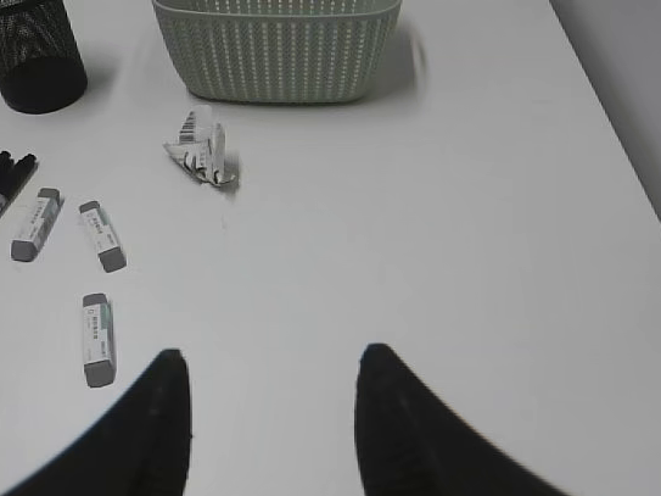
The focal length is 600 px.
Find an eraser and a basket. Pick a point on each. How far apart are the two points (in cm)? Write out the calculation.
Eraser: pixel (99, 228), depth ≈ 42.0 cm
Basket: pixel (274, 51), depth ≈ 45.9 cm
Difference in the image plane ≈ 18.5 cm
Depth difference = 45.9 - 42.0 = 3.9 cm
Total distance = √(difference in the image plane² + depth difference²) = √(18.5² + 3.9²) = 18.9 cm
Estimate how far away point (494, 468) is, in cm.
7.7
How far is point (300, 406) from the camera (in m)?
0.34
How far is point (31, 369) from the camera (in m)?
0.36
